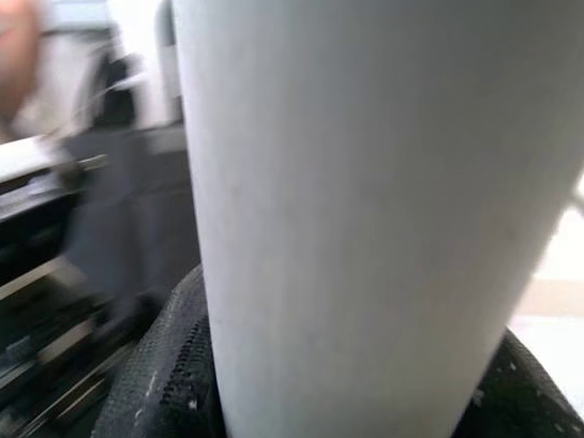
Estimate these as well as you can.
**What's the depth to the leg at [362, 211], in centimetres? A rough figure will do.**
5 cm

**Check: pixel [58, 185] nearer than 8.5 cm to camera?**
no

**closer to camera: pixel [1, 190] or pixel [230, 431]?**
pixel [230, 431]

